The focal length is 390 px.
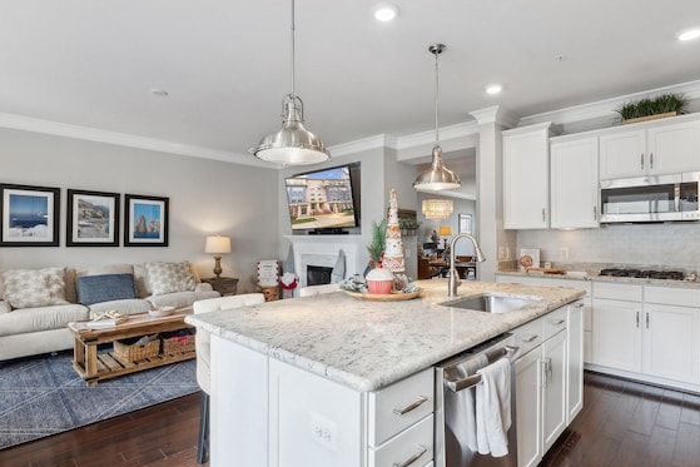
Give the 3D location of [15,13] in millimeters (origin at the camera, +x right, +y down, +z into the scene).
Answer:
(-2037, -1343, 2487)

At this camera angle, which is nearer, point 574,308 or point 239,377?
point 239,377

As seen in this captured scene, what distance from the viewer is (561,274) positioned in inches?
153

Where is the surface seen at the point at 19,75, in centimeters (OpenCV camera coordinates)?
(-279, -133, 344)

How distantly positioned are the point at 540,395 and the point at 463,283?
1190 millimetres

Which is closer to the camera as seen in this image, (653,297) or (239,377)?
(239,377)

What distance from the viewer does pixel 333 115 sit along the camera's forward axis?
4455 mm

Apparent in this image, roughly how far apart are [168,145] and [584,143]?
17.3 feet

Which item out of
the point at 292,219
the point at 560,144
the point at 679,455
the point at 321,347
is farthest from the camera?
the point at 292,219

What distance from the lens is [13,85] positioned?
12.0ft

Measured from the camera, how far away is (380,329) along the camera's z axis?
1613 mm

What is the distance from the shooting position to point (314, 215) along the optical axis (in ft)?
20.1

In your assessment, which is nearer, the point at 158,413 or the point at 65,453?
the point at 65,453

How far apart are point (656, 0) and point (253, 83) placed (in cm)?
294

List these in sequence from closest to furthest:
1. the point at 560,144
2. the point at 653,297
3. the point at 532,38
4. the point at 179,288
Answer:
the point at 532,38 < the point at 653,297 < the point at 560,144 < the point at 179,288

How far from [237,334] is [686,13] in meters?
3.16

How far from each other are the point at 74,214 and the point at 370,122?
3858 mm

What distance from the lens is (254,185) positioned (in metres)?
6.79

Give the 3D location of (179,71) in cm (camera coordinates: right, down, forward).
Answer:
(-140, -133, 332)

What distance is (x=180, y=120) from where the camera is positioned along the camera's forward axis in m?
4.71

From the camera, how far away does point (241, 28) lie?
2631mm

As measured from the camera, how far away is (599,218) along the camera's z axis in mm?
3768

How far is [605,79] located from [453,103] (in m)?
1.32
